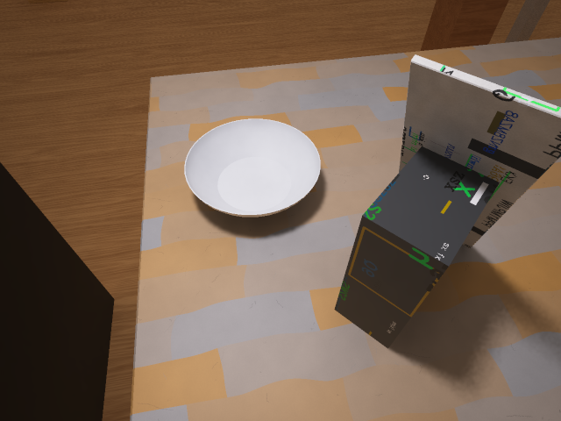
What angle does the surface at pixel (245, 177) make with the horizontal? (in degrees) 0
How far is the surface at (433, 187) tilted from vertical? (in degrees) 90
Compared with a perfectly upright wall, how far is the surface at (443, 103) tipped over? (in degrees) 24
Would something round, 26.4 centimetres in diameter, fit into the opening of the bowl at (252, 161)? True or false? False
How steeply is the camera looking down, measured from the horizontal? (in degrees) 52
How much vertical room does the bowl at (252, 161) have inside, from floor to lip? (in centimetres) 3.1
